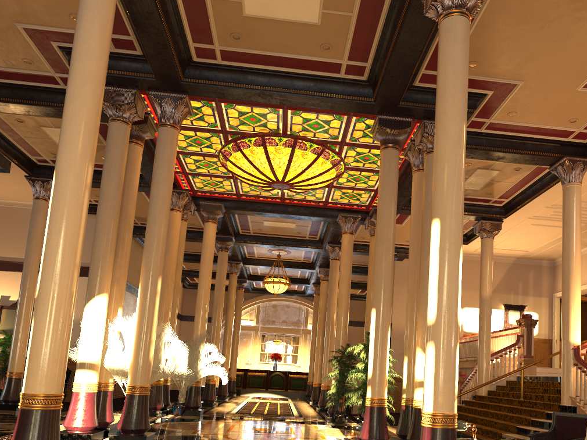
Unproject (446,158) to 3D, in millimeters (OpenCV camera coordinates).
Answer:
(1653, -656, 5563)

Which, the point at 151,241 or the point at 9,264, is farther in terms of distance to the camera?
the point at 9,264

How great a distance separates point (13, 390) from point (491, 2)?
42.2ft

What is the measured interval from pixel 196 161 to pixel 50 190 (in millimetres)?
4223

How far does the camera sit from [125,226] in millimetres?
9633

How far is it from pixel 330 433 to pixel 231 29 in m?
7.88

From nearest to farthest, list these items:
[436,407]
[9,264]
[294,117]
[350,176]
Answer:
[436,407], [294,117], [350,176], [9,264]

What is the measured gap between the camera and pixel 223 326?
29556 millimetres

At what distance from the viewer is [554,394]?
10.2 m

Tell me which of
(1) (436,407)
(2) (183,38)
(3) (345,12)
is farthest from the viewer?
(2) (183,38)

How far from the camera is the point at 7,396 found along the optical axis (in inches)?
484

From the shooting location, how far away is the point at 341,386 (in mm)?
12427

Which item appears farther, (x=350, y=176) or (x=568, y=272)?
(x=350, y=176)

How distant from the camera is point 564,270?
32.0ft

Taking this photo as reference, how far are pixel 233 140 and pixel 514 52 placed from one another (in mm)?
5782

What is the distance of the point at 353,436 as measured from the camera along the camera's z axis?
9936 mm

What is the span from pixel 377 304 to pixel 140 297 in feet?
13.0

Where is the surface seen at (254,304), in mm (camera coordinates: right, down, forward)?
(-2281, 5034, 29995)

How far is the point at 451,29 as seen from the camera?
6.02 meters

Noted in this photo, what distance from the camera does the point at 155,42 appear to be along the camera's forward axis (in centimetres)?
808

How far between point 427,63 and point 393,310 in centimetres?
1242

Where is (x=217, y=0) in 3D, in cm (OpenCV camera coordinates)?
(-104, -292, 759)

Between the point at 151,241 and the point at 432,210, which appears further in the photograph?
the point at 151,241
